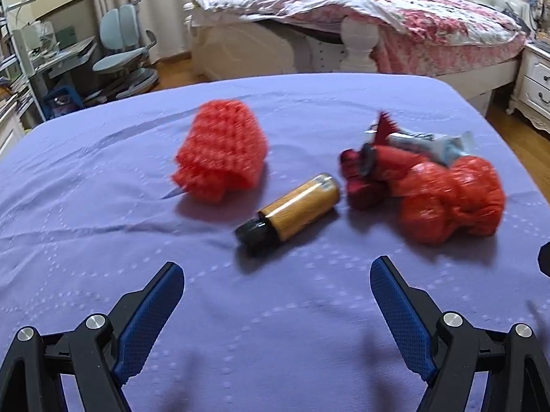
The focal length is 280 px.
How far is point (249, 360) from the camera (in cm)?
11.8
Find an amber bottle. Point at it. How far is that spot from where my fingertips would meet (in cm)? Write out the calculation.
Where the fingertips would meet: at (273, 263), depth: about 13.1 cm
Amber bottle: at (295, 213), depth: about 16.0 cm
Forward = object depth - fingertip depth = 16.0 - 13.1 = 2.9 cm
Right of the fingertips: about 1.3 cm
Down from the fingertips: about -2.2 cm
Total distance = sqrt(forward^2 + right^2 + down^2) = sqrt(2.9^2 + 1.3^2 + (-2.2)^2) = 3.9 cm
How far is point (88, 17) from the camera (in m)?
1.79
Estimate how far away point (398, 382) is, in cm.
9.9
